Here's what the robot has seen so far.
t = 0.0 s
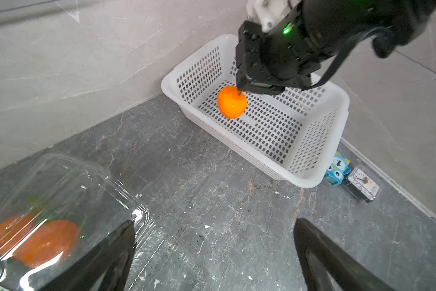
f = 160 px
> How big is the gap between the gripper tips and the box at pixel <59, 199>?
Approx. 378 millimeters
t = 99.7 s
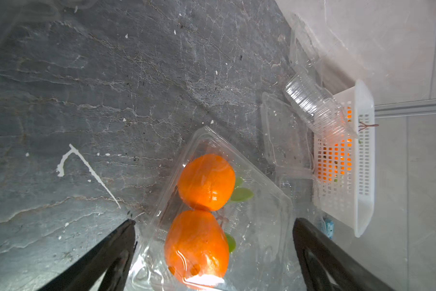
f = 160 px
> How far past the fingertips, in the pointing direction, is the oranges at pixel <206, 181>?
Approx. 59 millimeters
